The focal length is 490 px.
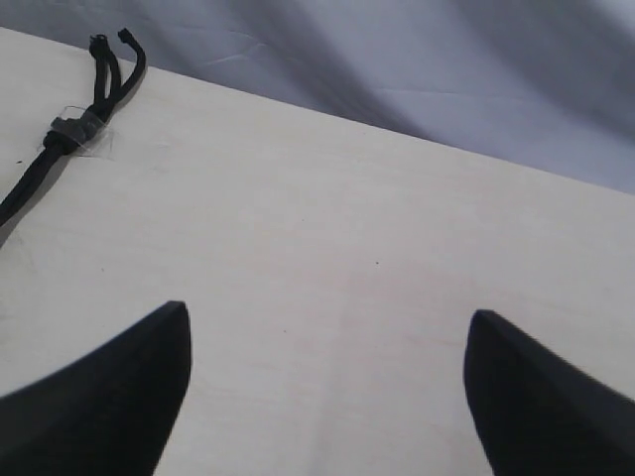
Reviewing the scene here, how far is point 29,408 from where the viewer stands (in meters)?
0.071

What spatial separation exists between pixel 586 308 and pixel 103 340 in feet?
1.177

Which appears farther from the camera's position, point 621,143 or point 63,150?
point 621,143

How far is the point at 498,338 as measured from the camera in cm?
10.1

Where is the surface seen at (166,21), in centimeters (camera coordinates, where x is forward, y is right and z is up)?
(73.9, -22.5, 29.5)

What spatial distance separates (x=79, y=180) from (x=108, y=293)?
105mm

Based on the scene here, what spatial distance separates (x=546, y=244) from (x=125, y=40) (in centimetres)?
44.1

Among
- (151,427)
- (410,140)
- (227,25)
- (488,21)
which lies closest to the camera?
(151,427)

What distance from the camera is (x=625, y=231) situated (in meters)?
0.441

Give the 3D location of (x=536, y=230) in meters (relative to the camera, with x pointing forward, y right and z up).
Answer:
(0.428, 0.191, -0.011)

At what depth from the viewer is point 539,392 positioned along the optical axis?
8.5cm

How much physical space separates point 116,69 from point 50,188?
141mm

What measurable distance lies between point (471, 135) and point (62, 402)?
30.86 inches

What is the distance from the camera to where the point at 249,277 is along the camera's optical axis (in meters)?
0.364

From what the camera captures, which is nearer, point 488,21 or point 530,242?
point 530,242

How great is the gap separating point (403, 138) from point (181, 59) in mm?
471

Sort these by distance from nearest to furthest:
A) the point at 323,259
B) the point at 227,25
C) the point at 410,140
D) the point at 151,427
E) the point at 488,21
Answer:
the point at 151,427 < the point at 323,259 < the point at 410,140 < the point at 488,21 < the point at 227,25

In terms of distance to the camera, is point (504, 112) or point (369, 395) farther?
point (504, 112)

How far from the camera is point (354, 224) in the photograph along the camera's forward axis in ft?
1.328

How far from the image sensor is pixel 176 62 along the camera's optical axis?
79.2cm

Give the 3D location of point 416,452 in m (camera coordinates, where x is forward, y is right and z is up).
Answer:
(0.310, 0.063, -0.148)

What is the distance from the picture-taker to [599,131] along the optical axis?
73.1 cm

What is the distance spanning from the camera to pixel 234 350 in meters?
0.331
